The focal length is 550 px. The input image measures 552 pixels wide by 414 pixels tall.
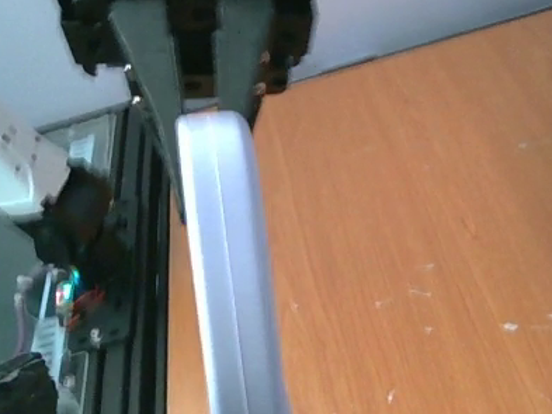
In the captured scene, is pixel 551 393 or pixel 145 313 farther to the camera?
pixel 145 313

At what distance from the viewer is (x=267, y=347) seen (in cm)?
8.9

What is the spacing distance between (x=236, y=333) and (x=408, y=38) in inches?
31.76

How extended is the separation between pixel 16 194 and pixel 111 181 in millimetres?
240

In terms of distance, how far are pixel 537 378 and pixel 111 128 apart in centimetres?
64.3

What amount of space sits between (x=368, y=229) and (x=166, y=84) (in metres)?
0.41

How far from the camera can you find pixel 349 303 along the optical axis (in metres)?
0.53

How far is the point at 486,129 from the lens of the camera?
2.024 feet

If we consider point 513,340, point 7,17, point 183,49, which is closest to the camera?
point 183,49

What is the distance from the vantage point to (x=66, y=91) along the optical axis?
0.83 m

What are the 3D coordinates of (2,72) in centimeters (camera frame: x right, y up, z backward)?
(-38.5, 19.1, -79.7)

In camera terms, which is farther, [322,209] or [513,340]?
[322,209]

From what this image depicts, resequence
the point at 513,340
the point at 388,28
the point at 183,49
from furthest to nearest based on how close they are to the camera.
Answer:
the point at 388,28
the point at 513,340
the point at 183,49

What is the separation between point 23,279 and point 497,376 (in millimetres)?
530

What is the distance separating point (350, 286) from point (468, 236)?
129mm

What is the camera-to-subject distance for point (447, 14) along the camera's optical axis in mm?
793

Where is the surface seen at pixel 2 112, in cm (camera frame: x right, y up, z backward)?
(-23.4, 8.1, -48.4)

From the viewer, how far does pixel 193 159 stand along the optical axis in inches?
3.54

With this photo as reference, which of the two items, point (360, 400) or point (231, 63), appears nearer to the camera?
point (231, 63)

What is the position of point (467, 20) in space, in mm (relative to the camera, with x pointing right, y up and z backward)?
(288, 282, -804)

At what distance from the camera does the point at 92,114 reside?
2.811 feet

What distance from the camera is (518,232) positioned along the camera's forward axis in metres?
0.53

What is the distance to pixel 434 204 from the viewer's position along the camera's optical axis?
0.57m
